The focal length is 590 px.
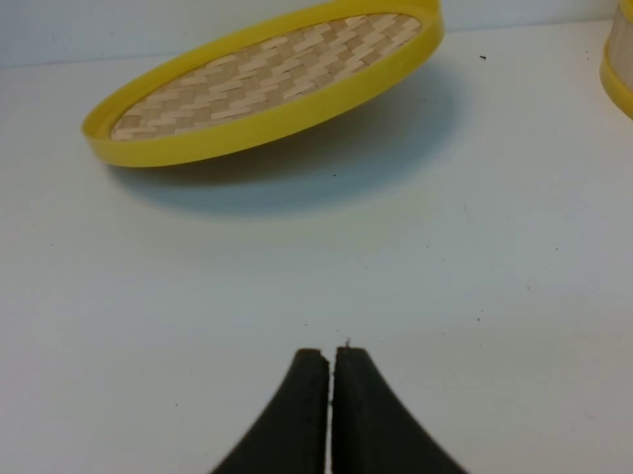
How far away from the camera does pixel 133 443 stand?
0.261 meters

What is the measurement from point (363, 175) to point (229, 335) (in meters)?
0.152

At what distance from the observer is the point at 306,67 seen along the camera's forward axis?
473 mm

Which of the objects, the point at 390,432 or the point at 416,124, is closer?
the point at 390,432

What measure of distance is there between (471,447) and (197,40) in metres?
0.452

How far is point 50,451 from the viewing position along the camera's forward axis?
261 mm

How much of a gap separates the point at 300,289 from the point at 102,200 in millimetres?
164

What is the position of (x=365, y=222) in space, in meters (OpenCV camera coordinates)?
(0.030, -0.009, 0.362)

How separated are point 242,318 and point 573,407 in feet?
0.532

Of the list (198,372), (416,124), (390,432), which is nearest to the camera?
(390,432)

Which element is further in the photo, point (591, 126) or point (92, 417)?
point (591, 126)

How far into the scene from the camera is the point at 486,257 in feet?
1.089

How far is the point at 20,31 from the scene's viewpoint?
0.552 meters

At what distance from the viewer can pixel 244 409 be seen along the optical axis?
0.884ft

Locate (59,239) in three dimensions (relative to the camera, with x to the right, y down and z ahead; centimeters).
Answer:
(-16.0, 0.2, 37.3)

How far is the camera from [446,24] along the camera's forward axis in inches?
21.88

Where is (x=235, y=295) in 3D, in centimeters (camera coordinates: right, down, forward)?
(-4.4, 3.2, 32.3)

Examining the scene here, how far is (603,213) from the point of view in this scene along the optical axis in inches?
13.89

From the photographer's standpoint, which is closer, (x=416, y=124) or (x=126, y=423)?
(x=126, y=423)

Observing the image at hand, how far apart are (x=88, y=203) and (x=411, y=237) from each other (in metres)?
0.215

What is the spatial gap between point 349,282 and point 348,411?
0.236 m

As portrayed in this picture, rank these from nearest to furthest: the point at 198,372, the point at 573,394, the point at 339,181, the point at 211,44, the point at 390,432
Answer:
the point at 390,432 → the point at 573,394 → the point at 198,372 → the point at 339,181 → the point at 211,44

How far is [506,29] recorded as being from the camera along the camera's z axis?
0.552 meters
